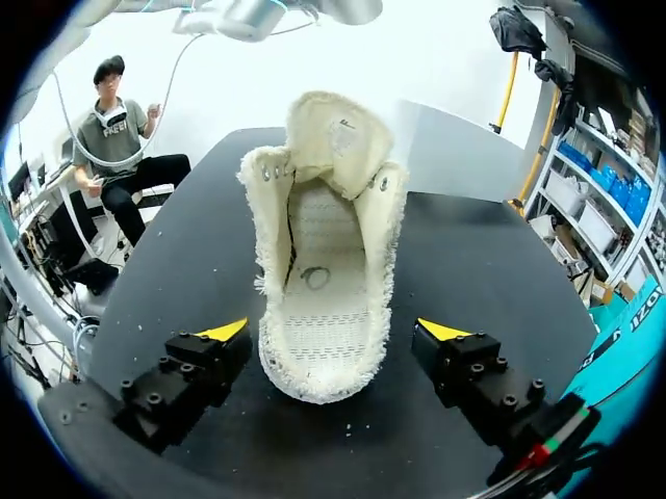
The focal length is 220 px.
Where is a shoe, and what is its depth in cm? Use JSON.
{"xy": [319, 229], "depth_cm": 21.9}
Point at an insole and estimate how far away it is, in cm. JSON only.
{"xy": [325, 307], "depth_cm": 15.1}
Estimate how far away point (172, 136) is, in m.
1.141
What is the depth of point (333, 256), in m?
0.192
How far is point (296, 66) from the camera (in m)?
1.014
